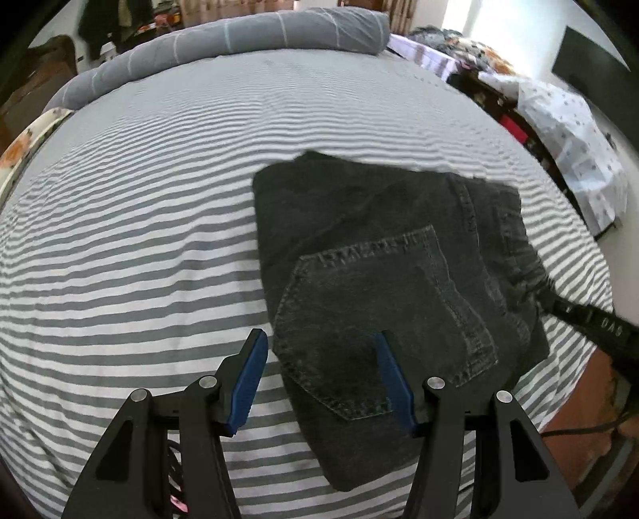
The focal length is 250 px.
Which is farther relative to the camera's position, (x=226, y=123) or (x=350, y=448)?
(x=226, y=123)

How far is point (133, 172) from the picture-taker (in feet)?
0.741

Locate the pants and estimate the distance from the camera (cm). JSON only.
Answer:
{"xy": [380, 256], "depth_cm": 16.1}

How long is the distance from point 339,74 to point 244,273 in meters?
0.546

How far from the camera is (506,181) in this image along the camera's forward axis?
298 millimetres

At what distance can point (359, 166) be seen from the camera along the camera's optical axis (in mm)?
195

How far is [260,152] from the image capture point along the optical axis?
0.247m

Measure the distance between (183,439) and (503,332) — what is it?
0.676 feet

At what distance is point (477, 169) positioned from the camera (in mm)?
294

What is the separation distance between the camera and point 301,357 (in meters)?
0.134

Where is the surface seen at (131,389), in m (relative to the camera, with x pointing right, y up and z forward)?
(-0.136, -0.087, 0.122)

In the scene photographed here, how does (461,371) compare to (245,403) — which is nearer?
(245,403)

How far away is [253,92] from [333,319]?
426 mm

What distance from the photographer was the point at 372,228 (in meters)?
0.169

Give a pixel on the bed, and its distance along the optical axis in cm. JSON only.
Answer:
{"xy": [139, 240], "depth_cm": 18.1}

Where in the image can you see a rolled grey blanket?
[224, 44]

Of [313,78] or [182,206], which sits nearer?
[182,206]

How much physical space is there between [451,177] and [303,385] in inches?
8.60

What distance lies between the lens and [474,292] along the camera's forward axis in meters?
0.163

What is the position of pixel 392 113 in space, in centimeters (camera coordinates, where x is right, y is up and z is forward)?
(12.3, 26.8, 34.7)
